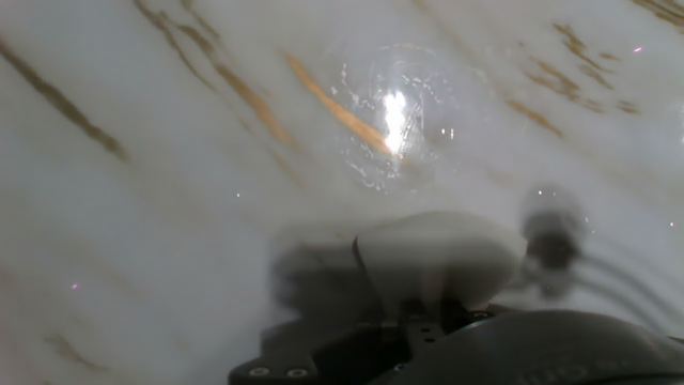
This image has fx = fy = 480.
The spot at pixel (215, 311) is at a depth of 0.22 meters.
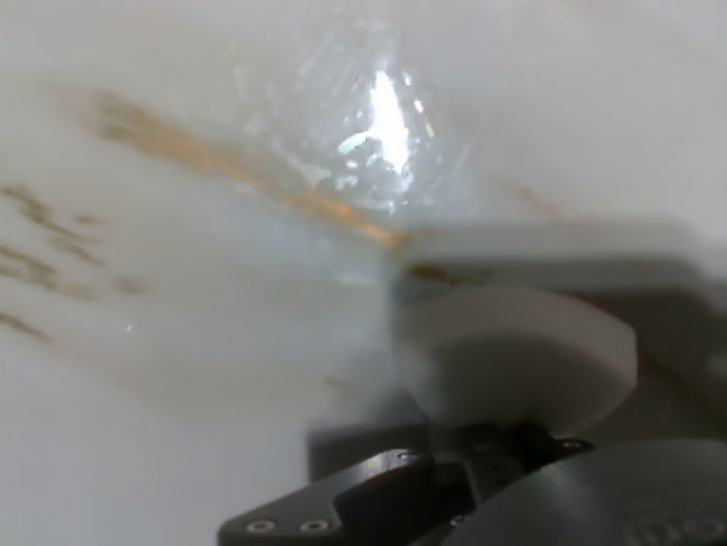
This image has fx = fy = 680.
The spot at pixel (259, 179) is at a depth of 0.21 meters.
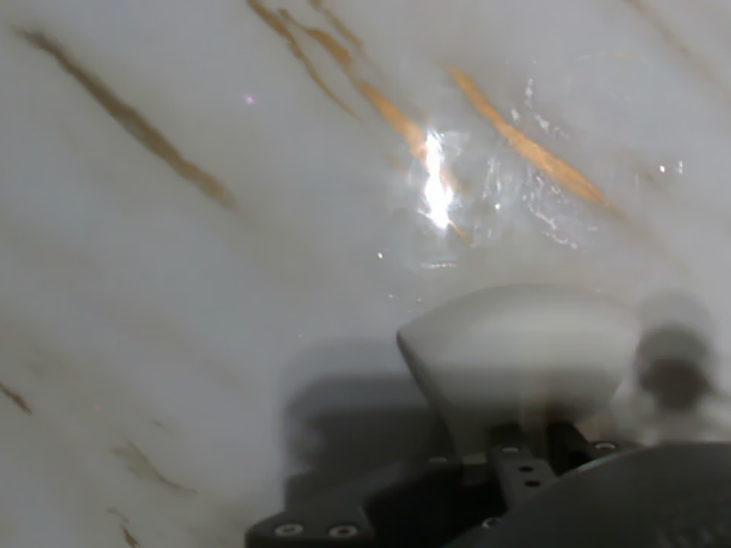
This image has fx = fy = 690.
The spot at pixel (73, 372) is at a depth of 0.23 meters.
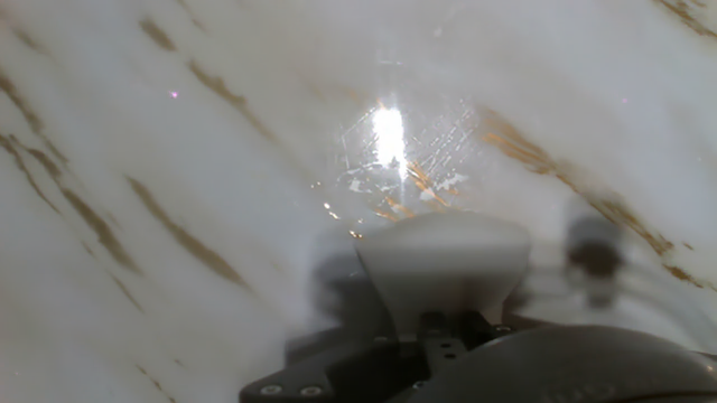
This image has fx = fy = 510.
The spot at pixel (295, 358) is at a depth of 0.23 meters.
